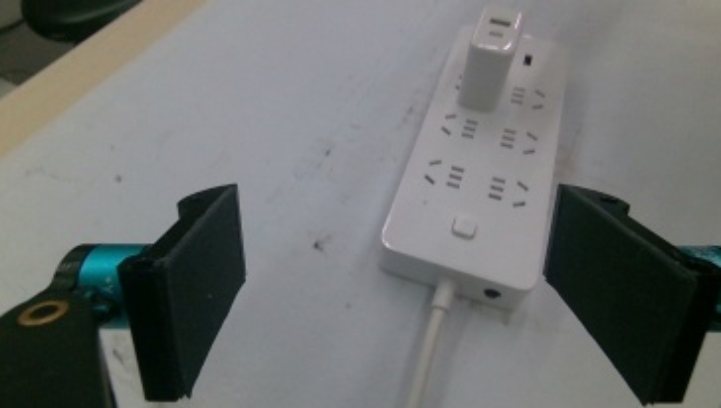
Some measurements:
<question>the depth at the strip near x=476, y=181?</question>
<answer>26 centimeters.</answer>
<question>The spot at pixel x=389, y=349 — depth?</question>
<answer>23 centimeters.</answer>
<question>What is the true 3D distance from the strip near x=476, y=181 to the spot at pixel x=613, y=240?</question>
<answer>18 centimeters.</answer>
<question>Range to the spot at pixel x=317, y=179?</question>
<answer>30 centimeters.</answer>
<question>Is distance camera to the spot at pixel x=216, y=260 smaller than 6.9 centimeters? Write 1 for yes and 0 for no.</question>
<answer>0</answer>
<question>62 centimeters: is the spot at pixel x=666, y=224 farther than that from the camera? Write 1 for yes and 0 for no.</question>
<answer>0</answer>
